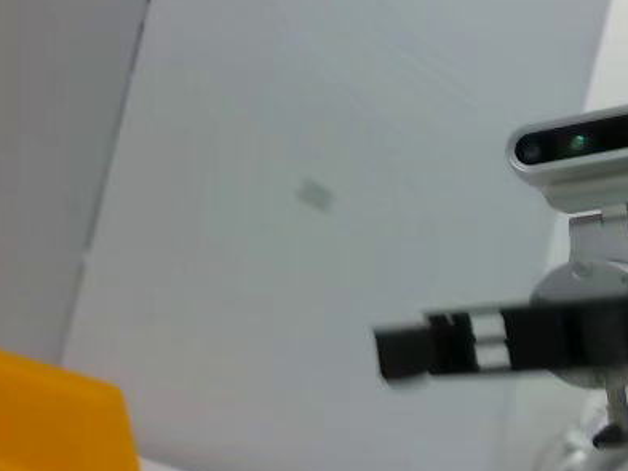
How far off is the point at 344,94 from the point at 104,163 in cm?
22.3

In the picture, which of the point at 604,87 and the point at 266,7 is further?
the point at 604,87

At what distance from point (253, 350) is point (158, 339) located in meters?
0.087

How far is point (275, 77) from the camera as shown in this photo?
33.53 inches

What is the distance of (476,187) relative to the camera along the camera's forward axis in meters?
0.824

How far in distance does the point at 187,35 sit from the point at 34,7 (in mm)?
192

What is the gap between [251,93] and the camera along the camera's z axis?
85.5 cm

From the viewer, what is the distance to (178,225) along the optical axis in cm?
86.7

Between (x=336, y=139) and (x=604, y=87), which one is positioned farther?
(x=604, y=87)

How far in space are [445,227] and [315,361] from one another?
161 mm

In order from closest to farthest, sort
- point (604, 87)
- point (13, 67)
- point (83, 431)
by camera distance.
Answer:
point (83, 431) < point (13, 67) < point (604, 87)

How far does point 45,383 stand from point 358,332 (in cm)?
34.8

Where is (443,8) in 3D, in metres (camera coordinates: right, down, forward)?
(0.109, -0.192, 0.828)

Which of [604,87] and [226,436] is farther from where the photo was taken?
[604,87]

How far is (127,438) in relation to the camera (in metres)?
0.539

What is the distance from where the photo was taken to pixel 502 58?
2.692 feet

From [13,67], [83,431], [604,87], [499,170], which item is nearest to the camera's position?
[83,431]

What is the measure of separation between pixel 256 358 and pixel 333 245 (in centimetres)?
12.1

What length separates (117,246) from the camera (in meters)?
0.876

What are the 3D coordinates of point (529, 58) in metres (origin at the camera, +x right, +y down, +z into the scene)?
(0.178, -0.147, 0.817)

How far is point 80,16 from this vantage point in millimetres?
760

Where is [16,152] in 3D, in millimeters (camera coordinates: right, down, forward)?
(-224, -63, 723)

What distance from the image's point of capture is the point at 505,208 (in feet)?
2.691
